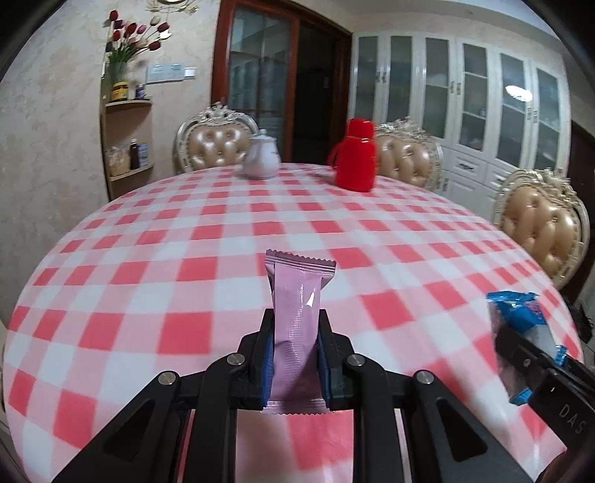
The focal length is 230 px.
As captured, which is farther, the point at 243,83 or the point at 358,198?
the point at 243,83

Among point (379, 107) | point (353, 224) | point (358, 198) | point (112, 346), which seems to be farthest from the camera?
point (379, 107)

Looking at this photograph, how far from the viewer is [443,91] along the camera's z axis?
1.222 m

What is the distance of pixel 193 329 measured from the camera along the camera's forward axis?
19.9 centimetres

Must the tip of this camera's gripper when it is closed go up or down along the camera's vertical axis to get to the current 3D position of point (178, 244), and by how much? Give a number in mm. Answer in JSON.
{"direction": "up", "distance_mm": 51}

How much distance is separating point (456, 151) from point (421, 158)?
790mm

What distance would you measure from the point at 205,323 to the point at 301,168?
82.6 centimetres

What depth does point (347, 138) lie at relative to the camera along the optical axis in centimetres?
60.5

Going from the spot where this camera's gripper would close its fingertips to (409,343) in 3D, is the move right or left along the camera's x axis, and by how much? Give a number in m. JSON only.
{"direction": "right", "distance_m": 0.114}

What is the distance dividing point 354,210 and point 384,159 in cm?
88.9

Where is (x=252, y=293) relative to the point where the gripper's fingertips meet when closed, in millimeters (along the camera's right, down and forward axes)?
(-47, 9, 121)

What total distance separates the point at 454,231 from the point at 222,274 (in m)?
0.520

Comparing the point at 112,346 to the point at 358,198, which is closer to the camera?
the point at 112,346

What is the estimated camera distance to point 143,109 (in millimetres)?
800

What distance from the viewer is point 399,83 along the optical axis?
1439mm

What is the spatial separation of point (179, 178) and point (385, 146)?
1088 mm

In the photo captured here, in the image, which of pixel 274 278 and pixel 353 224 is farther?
pixel 353 224

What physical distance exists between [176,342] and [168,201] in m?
0.445

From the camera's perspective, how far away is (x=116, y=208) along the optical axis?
471mm

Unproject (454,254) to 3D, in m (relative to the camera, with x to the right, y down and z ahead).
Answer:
(0.303, 0.000, 0.358)

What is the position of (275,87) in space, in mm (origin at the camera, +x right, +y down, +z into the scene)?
(-149, -1338, 1468)

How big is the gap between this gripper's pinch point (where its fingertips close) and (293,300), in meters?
0.034

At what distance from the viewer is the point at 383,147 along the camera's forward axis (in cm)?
115.0

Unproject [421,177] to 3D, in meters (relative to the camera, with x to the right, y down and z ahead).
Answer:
(0.706, -0.427, 1.075)

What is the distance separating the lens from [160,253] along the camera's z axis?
1.008ft

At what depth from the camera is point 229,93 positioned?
125.1cm

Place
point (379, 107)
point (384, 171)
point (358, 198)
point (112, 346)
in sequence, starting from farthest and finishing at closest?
point (379, 107)
point (384, 171)
point (358, 198)
point (112, 346)
